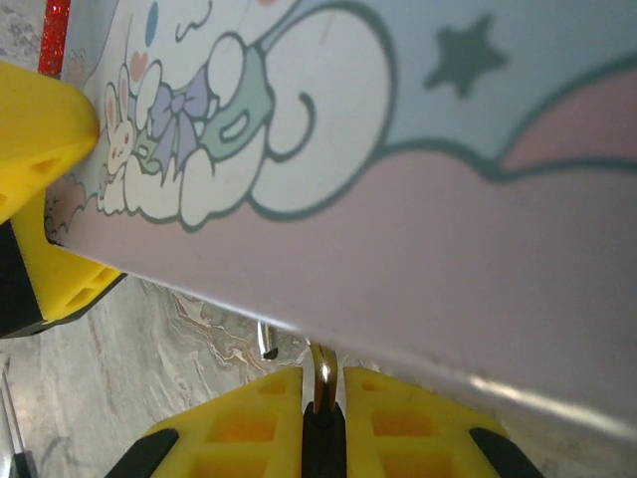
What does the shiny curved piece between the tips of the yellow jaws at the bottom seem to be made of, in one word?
Metal

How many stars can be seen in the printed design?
One star

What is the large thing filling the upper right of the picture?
It looks like a pastel box or tin with a cartoon printed on it.

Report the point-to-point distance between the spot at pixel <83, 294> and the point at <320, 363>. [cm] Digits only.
11.7

